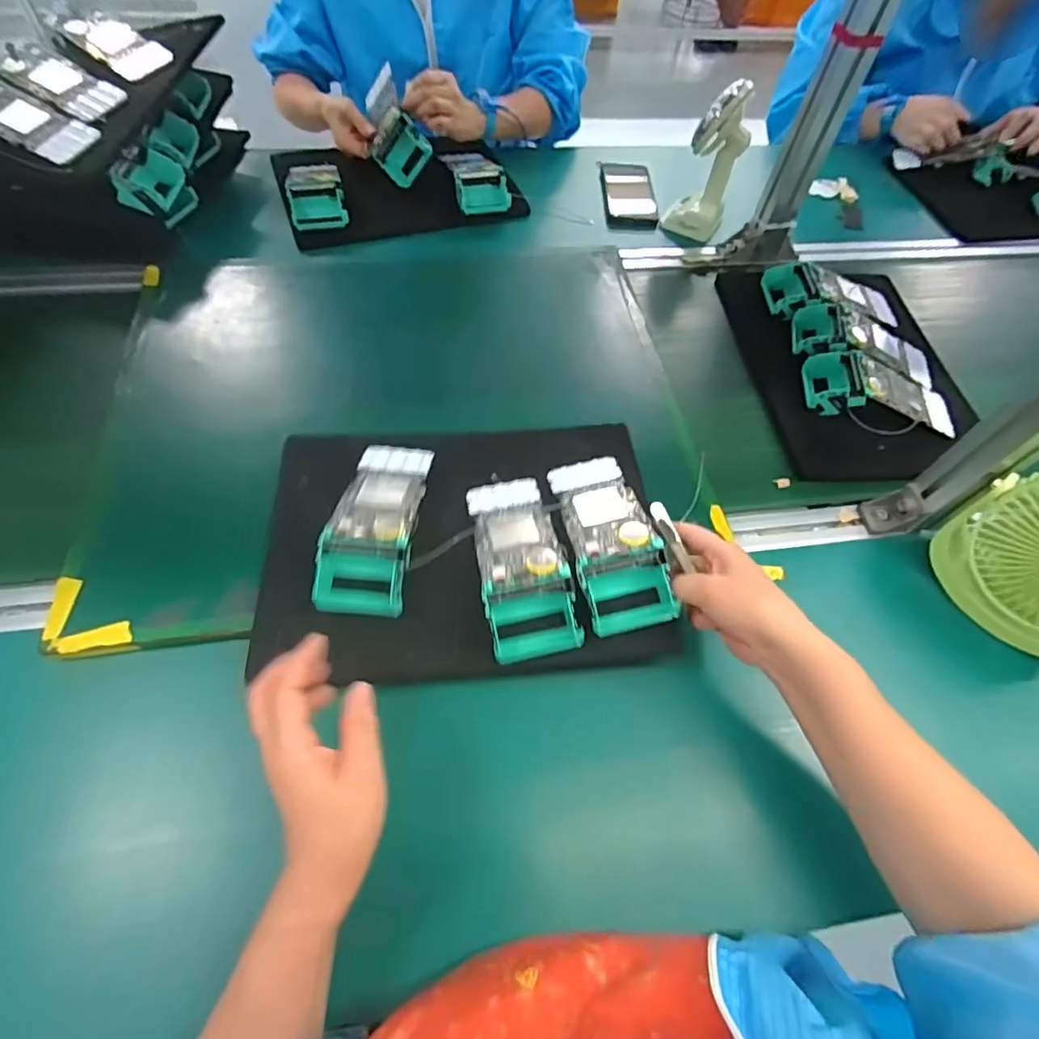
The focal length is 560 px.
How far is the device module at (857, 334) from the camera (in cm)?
67.6
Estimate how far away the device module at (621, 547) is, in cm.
48.2
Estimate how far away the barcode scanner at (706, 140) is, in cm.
76.0
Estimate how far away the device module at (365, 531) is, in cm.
48.3
